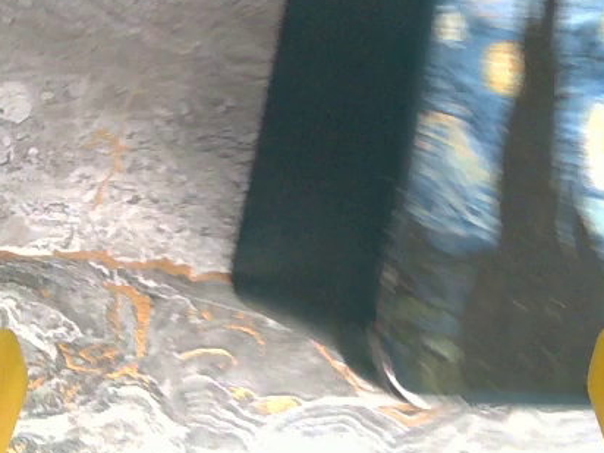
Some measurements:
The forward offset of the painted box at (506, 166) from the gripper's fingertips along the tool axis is 0.04 metres.
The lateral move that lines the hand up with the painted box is 0.04 metres right.
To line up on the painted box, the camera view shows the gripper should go up.
